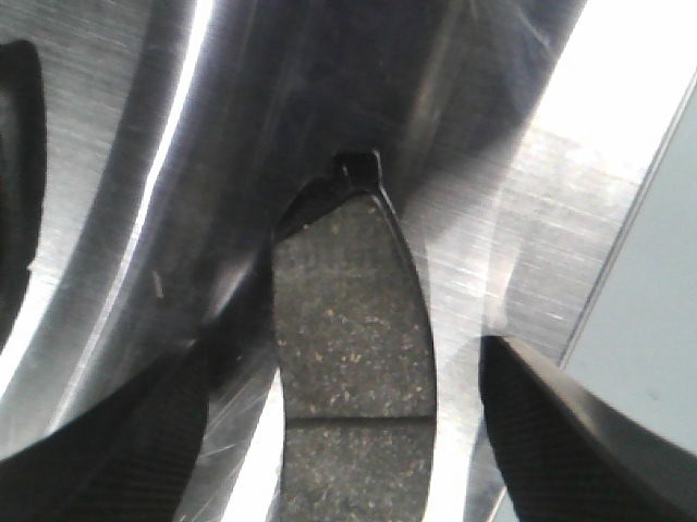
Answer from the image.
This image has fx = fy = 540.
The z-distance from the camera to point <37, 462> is 0.072 m.
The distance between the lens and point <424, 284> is 0.125 m.
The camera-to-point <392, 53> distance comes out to 0.109 m.
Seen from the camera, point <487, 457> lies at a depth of 0.138 m.
